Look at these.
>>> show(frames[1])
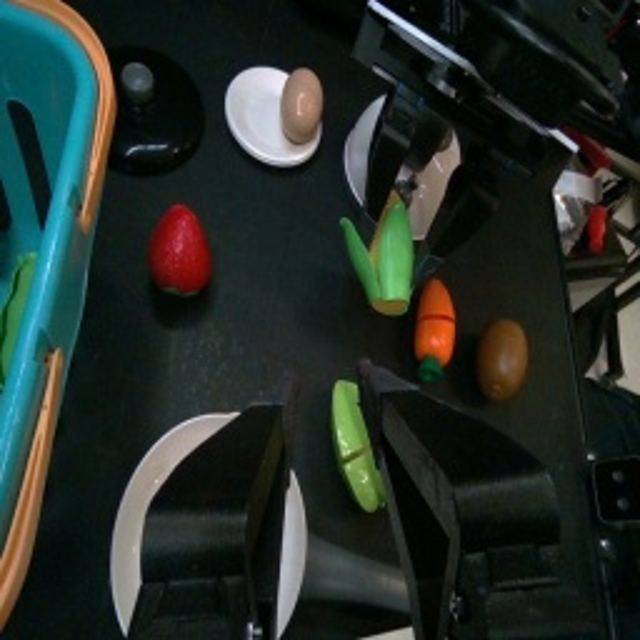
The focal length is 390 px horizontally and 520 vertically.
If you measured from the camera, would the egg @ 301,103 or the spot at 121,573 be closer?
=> The spot at 121,573
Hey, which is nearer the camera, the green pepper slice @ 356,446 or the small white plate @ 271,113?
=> The green pepper slice
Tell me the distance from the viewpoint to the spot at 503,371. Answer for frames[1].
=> Approximately 36.6 cm
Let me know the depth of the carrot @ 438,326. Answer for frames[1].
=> Approximately 36.3 cm
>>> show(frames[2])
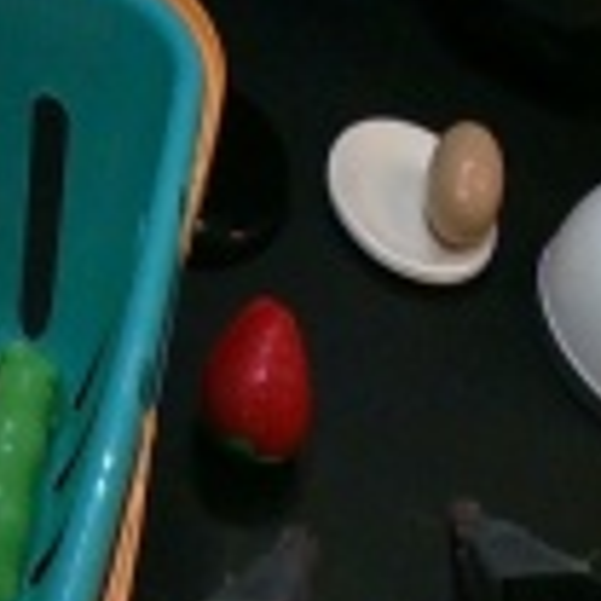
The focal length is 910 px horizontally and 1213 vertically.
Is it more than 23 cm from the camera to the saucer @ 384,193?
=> Yes
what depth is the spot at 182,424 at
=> Approximately 41.0 cm
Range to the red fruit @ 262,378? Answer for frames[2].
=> Approximately 37.9 cm
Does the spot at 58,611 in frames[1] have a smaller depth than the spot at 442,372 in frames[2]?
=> Yes
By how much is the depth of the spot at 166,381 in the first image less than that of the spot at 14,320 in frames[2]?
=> 8.6 cm
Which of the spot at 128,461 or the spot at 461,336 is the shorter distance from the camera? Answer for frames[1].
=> The spot at 128,461
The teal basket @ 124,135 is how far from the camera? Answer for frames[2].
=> Approximately 35.2 cm
